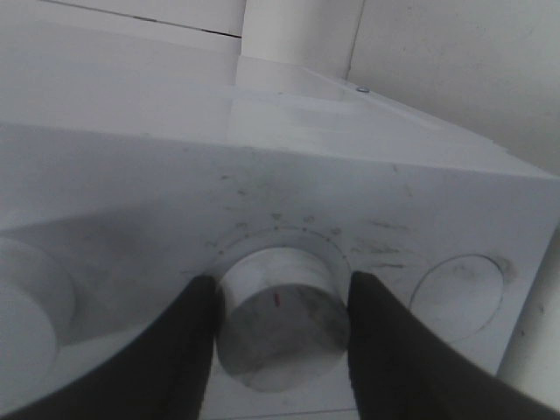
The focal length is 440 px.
the flat round button near (457, 297) side-to-side offset relative to the gripper: Right 6.0 cm
the flat round button near (457, 297) depth along approach from the gripper tips: 2.4 cm
